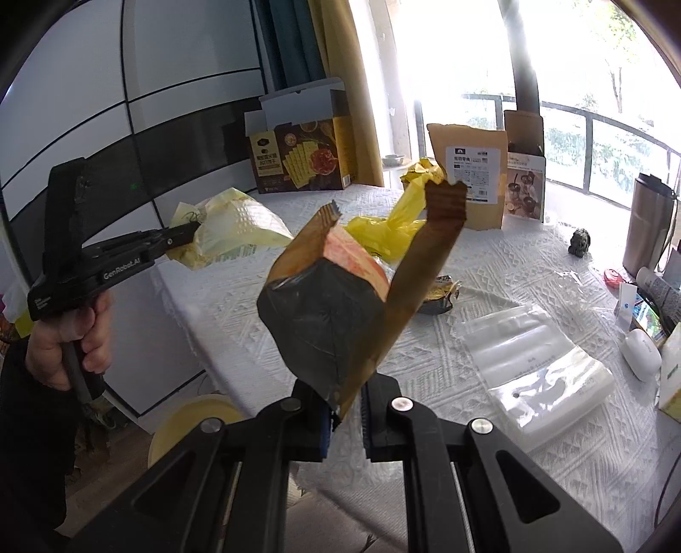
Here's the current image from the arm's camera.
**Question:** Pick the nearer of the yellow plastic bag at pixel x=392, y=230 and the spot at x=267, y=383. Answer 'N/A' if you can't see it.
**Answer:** The spot at x=267, y=383.

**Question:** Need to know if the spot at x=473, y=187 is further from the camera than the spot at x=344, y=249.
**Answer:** Yep.

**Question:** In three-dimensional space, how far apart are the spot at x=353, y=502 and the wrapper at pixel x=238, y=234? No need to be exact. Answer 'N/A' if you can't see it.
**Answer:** 22cm.

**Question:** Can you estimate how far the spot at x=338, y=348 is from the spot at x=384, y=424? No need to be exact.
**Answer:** 3cm.

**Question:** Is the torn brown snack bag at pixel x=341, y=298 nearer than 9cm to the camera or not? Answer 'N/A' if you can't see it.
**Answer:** Yep.

